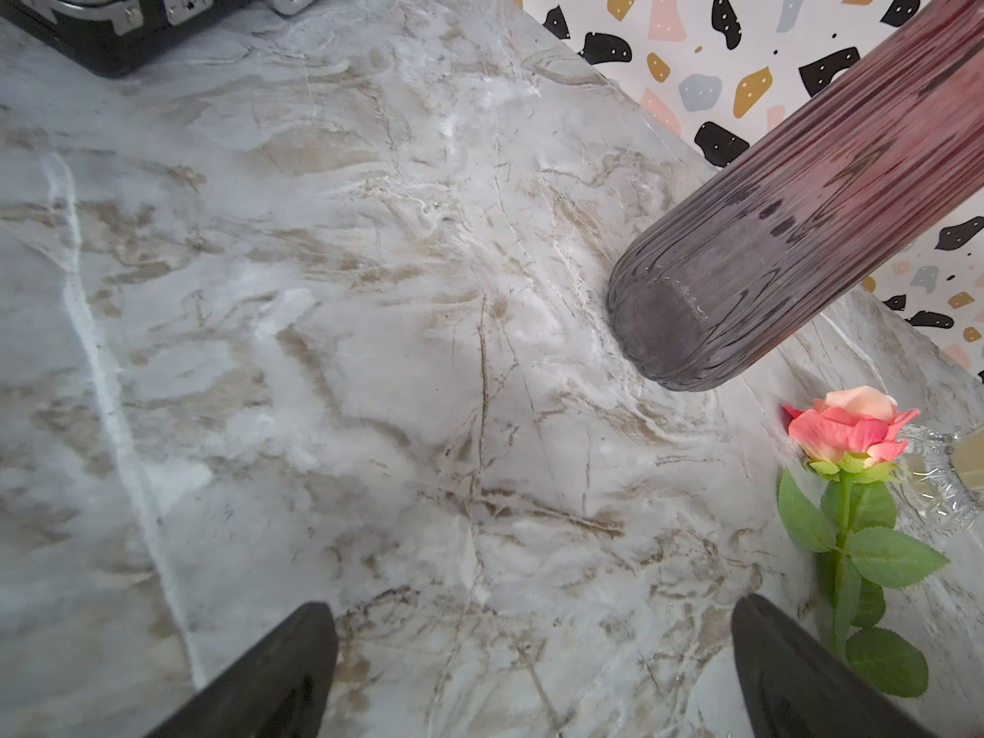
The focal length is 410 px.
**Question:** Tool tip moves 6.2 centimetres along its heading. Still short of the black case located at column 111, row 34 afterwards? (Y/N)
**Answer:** Y

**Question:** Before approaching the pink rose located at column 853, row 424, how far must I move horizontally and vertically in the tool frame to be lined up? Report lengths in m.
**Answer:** 0.217 metres to the right / 0.061 metres down

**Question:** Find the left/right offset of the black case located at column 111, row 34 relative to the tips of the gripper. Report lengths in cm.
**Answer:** 17.2 centimetres to the left

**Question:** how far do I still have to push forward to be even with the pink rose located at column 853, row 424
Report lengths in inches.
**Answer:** 7.0 inches

